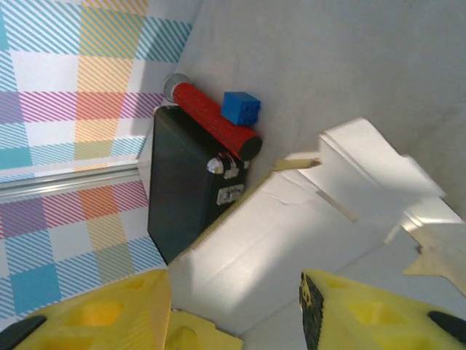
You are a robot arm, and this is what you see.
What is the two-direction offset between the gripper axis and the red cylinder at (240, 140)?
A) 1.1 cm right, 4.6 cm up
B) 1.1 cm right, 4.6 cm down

B

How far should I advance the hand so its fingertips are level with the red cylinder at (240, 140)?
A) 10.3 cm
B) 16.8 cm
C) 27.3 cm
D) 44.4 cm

C

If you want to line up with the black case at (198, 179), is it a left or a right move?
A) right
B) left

B

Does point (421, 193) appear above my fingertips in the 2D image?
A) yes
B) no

A

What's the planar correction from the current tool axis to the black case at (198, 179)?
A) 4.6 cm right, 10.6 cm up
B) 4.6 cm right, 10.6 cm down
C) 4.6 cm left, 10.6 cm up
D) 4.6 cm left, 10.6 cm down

D

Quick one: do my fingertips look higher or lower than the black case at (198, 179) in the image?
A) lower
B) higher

A

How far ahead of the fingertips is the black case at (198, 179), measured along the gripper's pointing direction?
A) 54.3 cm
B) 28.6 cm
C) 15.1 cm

B

